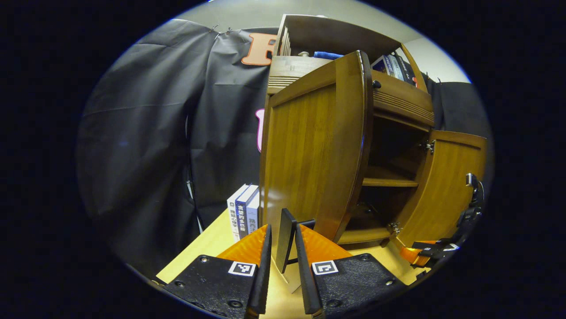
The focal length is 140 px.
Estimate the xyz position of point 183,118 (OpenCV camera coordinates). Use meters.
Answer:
(-0.424, -0.200, 0.469)

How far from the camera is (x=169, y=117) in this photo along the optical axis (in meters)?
0.397

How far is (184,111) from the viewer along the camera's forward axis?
458mm

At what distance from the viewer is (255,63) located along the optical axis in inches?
24.73

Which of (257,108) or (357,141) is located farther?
(257,108)

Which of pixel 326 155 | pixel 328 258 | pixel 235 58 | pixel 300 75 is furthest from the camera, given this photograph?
pixel 235 58

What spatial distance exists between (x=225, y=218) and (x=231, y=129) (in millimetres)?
506

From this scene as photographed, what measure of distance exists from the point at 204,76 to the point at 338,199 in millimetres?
770

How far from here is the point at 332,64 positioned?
11.6 centimetres

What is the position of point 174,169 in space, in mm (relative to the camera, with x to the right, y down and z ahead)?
(-473, 47, 487)

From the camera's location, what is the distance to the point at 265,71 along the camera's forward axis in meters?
0.647

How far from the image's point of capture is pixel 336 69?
11.4 centimetres

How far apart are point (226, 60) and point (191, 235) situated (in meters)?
1.160

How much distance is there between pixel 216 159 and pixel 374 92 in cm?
70.1

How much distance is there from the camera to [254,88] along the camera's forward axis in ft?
2.159

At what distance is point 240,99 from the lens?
2.093ft

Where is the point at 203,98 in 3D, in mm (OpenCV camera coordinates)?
(-376, -333, 533)

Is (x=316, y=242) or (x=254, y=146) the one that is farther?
(x=254, y=146)

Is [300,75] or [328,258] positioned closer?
[328,258]

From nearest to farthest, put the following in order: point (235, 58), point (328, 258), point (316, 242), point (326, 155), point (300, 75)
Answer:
point (328, 258)
point (316, 242)
point (326, 155)
point (300, 75)
point (235, 58)

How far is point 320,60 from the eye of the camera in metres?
0.283

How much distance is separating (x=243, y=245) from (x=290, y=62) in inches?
16.78

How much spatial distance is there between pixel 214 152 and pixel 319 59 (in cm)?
61.2
